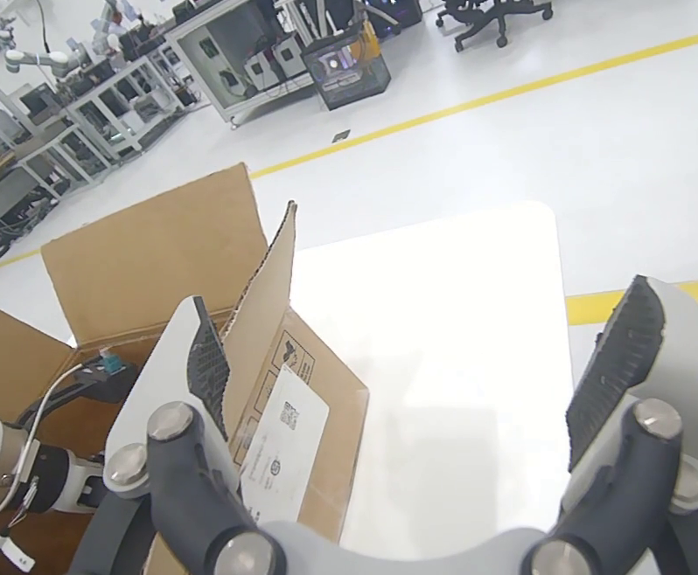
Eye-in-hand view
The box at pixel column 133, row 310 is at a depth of 453 millimeters.
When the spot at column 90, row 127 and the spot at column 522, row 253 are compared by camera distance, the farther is the spot at column 90, row 127.
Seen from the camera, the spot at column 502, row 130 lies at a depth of 1931 millimeters.
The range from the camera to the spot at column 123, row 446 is 85 millimeters.
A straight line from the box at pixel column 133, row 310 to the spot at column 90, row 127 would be 4799 millimeters long.
